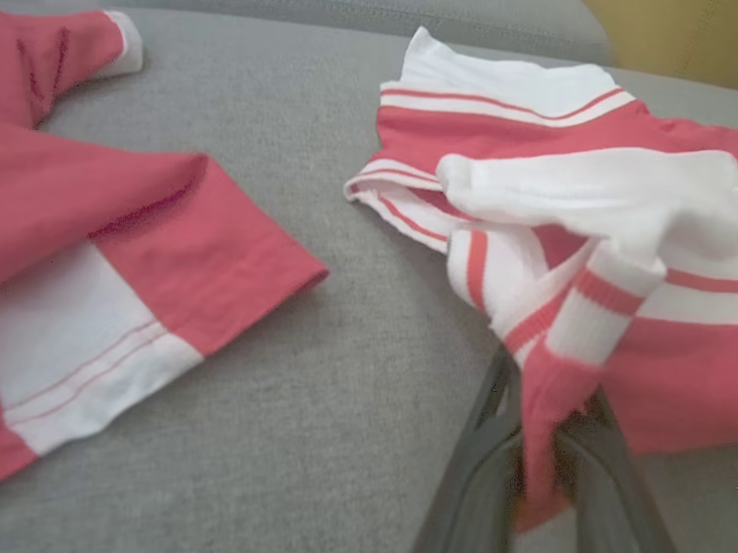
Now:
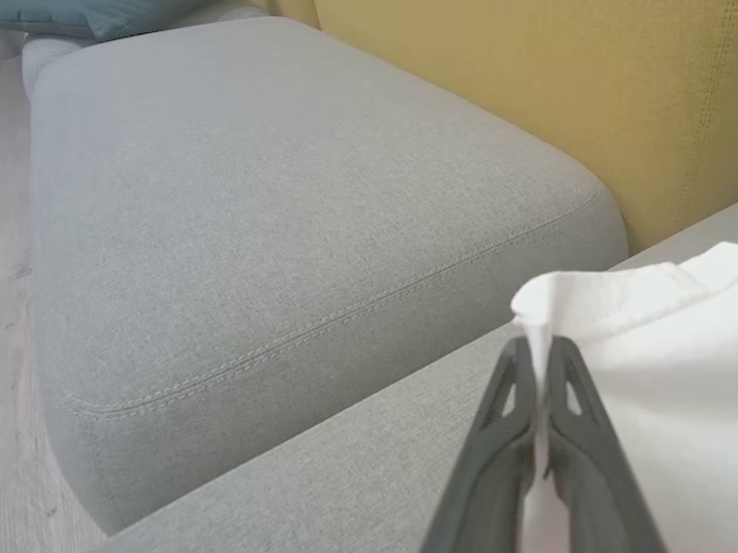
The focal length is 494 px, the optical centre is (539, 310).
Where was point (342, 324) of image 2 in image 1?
[345, 9]
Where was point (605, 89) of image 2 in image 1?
out of view
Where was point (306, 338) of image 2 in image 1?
[314, 3]
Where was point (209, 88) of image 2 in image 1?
out of view
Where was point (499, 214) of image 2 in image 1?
[508, 7]
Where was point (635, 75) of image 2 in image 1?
out of view
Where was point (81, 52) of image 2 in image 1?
out of view
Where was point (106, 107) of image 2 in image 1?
out of view
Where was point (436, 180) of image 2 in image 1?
out of view
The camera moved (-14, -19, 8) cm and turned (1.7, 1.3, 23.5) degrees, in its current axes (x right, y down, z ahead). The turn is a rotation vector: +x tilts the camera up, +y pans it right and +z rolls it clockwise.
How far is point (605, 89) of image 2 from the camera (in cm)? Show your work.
Same point in image 1: out of view, so can't triangulate
Depth by eye ≈ 56.3 cm
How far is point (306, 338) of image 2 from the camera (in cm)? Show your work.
Same point in image 1: (314, 3)
Lens distortion: too large to triangulate
Depth by eye ≈ 38.1 cm
